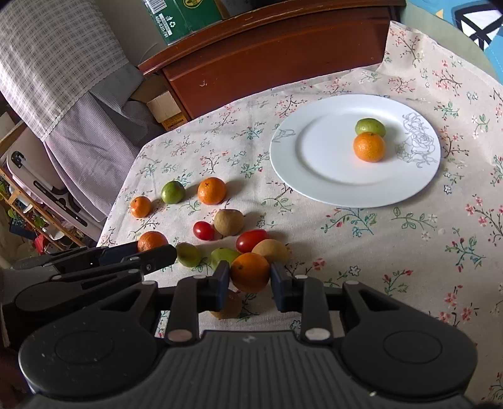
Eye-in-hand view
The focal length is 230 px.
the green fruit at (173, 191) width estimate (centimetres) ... 3.2
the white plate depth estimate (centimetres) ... 25.5
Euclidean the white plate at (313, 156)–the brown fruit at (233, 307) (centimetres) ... 18.3
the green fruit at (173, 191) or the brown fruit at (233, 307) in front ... brown fruit
